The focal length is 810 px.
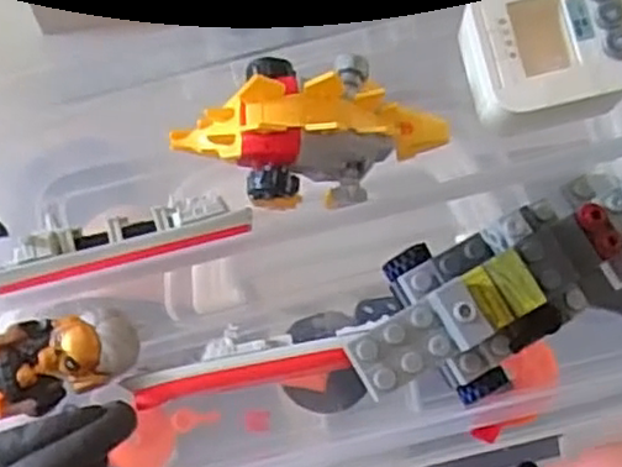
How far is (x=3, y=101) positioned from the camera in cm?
94.2

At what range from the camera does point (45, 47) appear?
956mm

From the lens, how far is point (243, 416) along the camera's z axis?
260mm

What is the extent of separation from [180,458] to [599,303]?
13.7 centimetres

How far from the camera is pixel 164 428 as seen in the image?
0.255 meters

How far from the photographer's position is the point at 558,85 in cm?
21.4

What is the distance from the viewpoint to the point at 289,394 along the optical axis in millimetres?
258

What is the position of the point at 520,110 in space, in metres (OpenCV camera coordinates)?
(0.055, -0.032, 0.215)

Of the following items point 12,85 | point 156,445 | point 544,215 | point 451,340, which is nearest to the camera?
point 451,340

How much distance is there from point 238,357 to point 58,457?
52 mm

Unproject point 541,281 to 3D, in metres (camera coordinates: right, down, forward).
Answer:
(0.057, 0.012, 0.201)

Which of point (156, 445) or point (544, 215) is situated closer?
point (544, 215)

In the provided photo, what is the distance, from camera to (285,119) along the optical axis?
0.207 meters

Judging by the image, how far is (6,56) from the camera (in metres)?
0.941

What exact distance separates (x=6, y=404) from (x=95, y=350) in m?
0.030

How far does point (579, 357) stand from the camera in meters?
0.281

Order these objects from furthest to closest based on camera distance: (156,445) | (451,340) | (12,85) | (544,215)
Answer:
(12,85)
(156,445)
(544,215)
(451,340)

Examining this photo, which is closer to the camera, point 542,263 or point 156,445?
point 542,263

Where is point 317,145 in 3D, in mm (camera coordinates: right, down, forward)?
(2, -24, 220)

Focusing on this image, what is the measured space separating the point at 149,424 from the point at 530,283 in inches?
4.99

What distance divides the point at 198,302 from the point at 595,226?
169 mm

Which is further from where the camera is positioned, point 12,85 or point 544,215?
point 12,85
